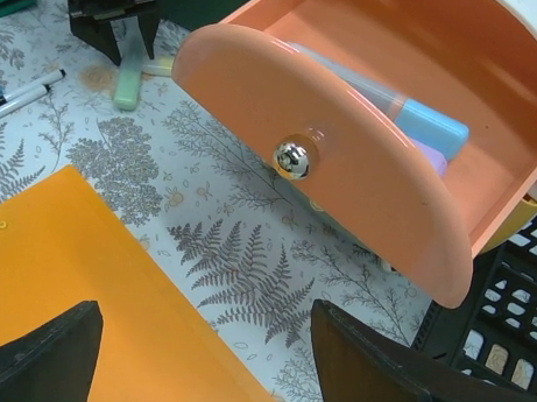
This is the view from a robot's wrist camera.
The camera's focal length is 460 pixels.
Horizontal direction for moving the open drawer at column 337, row 178 to the orange folder at column 46, row 260? (left/right)
1) left
2) right
1)
vertically in the picture, does the orange folder at column 46, row 260 go down or up to reach the open drawer at column 337, row 178?
1) up
2) down
1)
With respect to the orange folder at column 46, row 260, where is the open drawer at column 337, row 178 in depth from the camera: closer or farther?
1) closer
2) farther
1)
